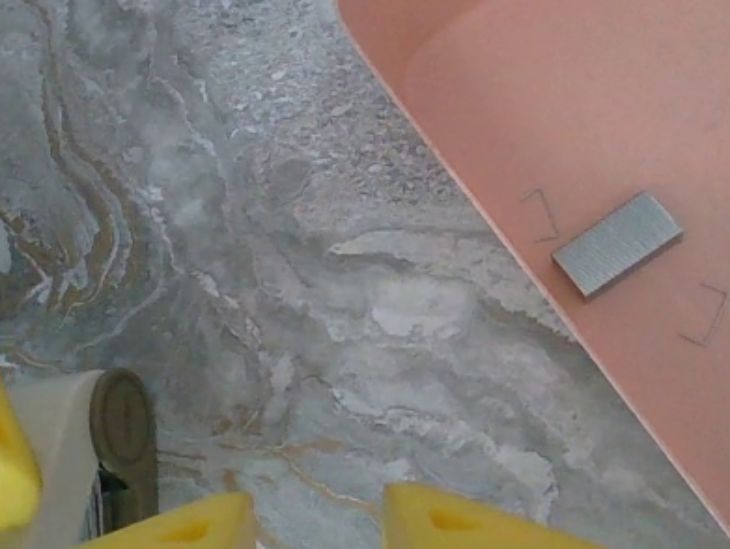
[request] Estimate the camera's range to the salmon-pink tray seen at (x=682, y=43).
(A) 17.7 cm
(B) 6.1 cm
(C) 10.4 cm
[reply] (A) 17.7 cm
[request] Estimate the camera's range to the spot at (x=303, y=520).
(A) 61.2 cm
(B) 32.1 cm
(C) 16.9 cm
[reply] (C) 16.9 cm
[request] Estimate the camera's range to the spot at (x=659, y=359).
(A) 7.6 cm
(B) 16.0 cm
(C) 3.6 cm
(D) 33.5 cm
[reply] (B) 16.0 cm
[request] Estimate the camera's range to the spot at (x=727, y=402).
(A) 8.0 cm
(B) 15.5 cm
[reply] (B) 15.5 cm
